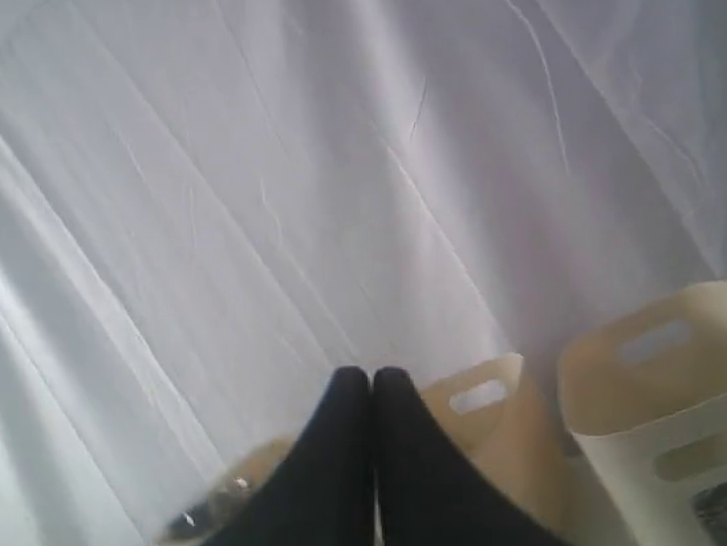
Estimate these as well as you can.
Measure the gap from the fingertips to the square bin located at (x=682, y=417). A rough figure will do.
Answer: 17in
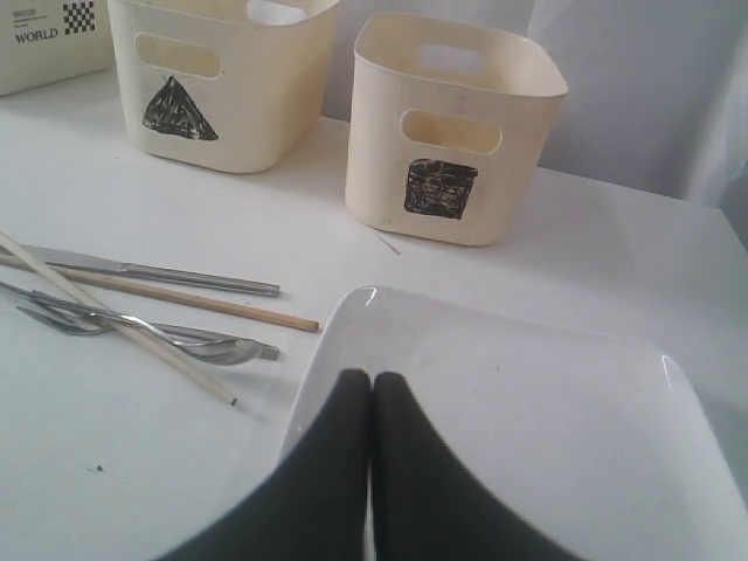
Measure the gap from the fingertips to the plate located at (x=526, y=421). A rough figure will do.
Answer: 10in
